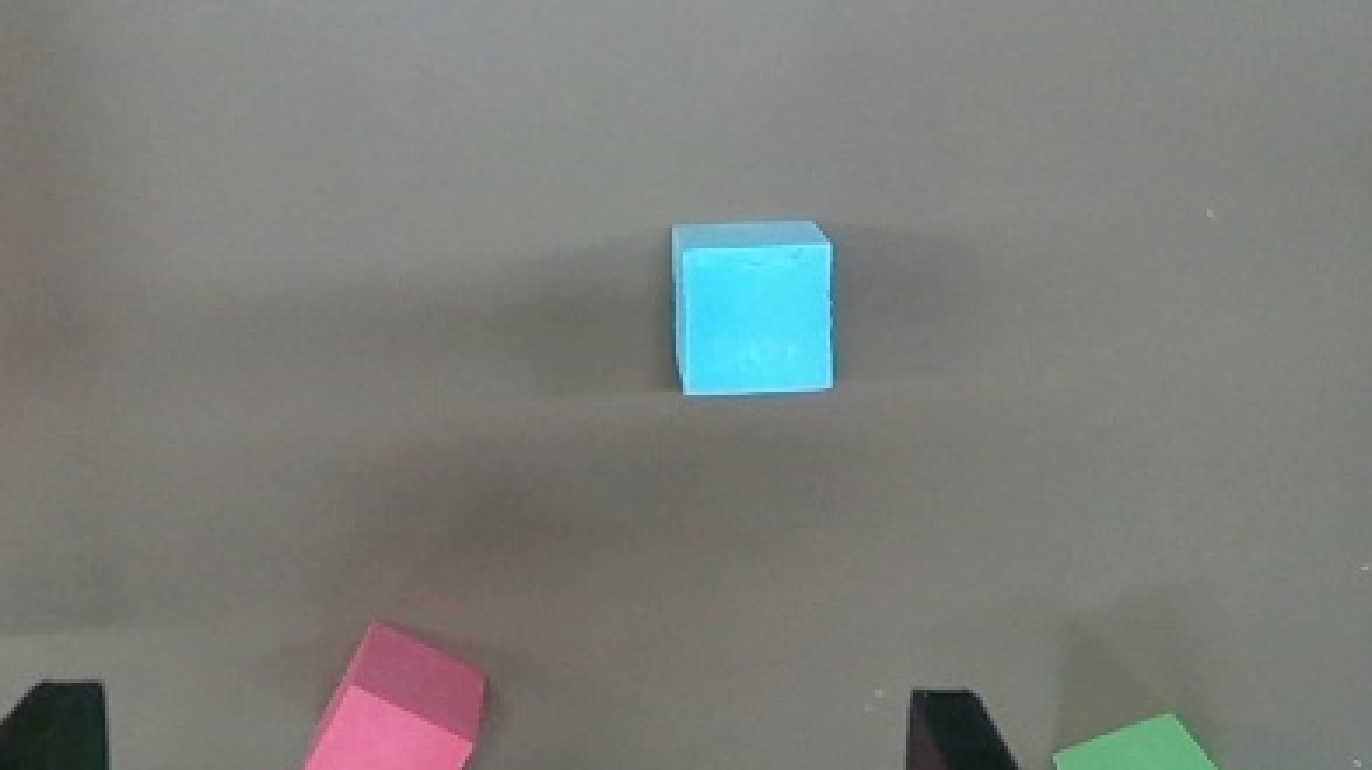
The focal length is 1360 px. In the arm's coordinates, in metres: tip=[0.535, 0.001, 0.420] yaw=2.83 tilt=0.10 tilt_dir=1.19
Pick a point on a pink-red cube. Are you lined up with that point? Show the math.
Pink-red cube: pixel (397, 733)
Going straight down, the gripper lands at: (582, 163)
Offset right in the image ≈ -0.081 m
Offset up in the image ≈ -0.229 m
Image right, in the arm's axes = (cos(yaw), sin(yaw)) = (cos(2.83), sin(2.83)) = (-0.952, 0.307)
Image up, in the arm's axes = (-sin(yaw), cos(yaw)) = (-0.307, -0.952)
Move = offset right × image right + offset up × image up = -0.081 × (-0.952, 0.307) + (-0.229) × (-0.307, -0.952) = (0.147, 0.193) m
New position = tip + move = (0.535, 0.001) + (0.147, 0.193) = (0.682, 0.194) m
Distance to move = √(0.147² + 0.193²) = 0.243 m
Lined up (within 0.02 m)? 0.243 ≥ 0.02, so no
